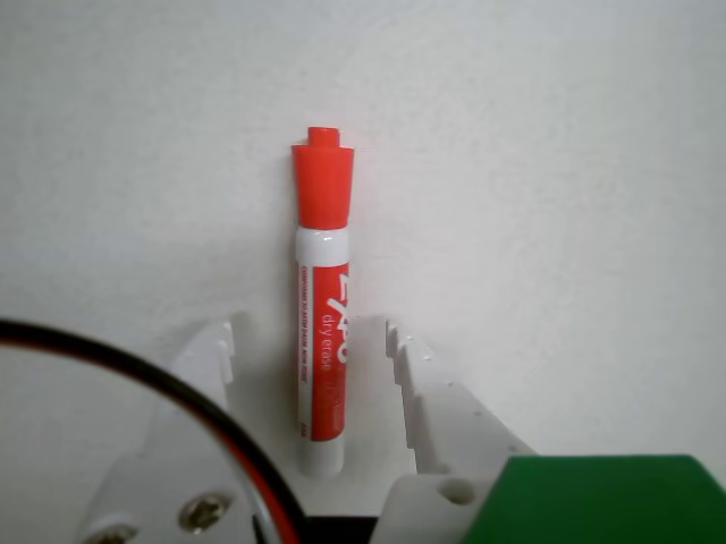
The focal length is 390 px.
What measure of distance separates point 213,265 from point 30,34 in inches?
3.17

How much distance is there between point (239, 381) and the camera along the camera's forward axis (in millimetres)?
139

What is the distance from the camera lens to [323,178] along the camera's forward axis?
0.108m

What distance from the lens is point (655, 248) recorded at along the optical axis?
0.123 meters

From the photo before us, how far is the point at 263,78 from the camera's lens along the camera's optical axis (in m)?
0.108

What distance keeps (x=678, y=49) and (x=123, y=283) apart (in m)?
0.177

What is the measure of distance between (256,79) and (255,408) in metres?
0.108

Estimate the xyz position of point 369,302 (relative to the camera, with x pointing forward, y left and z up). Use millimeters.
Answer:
(130, -3, -8)

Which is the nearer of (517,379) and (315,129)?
(315,129)

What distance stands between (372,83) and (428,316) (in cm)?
7.3

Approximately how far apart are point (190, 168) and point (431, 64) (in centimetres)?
7.4

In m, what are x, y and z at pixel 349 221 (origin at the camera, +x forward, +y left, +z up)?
(0.122, 0.003, 0.017)

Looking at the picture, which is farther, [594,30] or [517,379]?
[517,379]

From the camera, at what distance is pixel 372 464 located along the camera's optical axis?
150 millimetres

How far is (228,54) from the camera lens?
106 millimetres

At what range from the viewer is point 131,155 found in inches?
4.54

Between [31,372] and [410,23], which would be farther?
[31,372]

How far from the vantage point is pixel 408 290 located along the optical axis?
0.129m

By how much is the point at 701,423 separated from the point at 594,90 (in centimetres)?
12.7

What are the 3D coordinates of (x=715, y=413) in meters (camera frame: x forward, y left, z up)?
(0.142, -0.129, -0.050)

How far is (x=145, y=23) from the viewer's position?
104 millimetres
